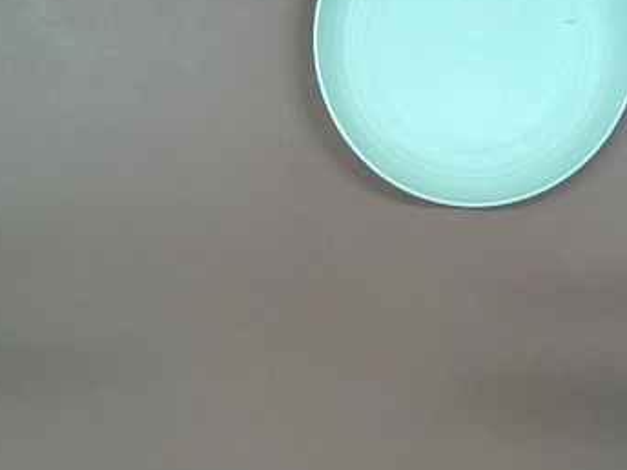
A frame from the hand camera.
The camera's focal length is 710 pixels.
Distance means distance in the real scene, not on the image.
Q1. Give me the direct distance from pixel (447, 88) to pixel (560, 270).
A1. ~16.2 centimeters

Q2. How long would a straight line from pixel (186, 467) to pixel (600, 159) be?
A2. ~40.5 centimeters

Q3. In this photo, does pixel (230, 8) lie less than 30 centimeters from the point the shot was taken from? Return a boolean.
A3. false

